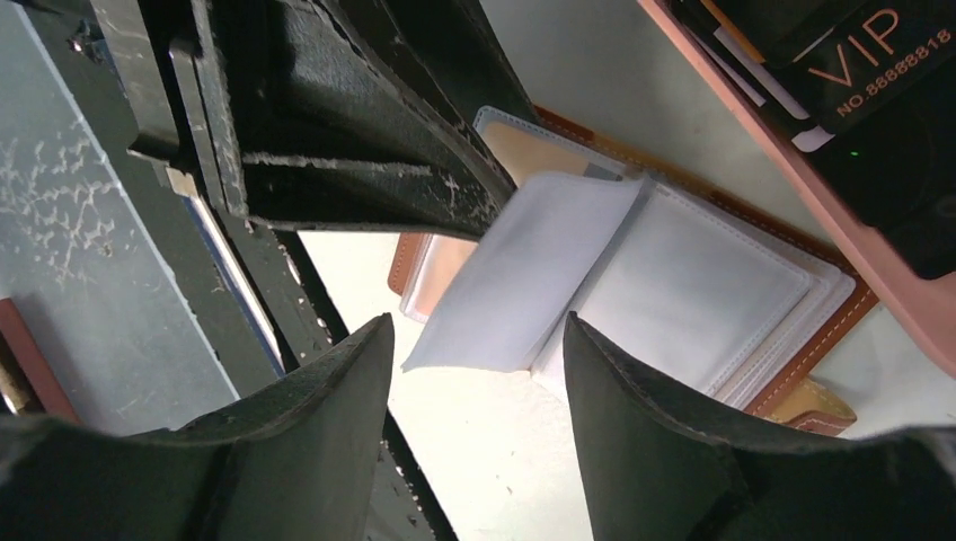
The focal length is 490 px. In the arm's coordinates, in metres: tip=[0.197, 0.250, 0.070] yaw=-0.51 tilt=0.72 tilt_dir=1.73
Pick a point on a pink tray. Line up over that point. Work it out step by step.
Pink tray: at (930, 327)
Going straight down, the gripper lands at: (491, 314)
Gap right in the image ~ 0.111 m
Gap up in the image ~ 0.015 m (as if seen from straight overhead; perspective puts the point's pixel below the landing spot)
Image right, in the arm's axes = (cos(yaw), sin(yaw)) = (cos(-0.51), sin(-0.51)) = (0.873, -0.488)
Image up, in the arm's axes = (-sin(yaw), cos(yaw)) = (0.488, 0.873)
Move = gap right * image right + gap up * image up = 0.111 * (0.873, -0.488) + 0.015 * (0.488, 0.873) = (0.104, -0.041) m
New position = tip + move = (0.197, 0.250) + (0.104, -0.041) = (0.301, 0.209) m
Distance to move = sqrt(0.104**2 + (-0.041)**2) = 0.112 m
Lined up before the move (within 0.02 m)? 0.112 >= 0.02, so no
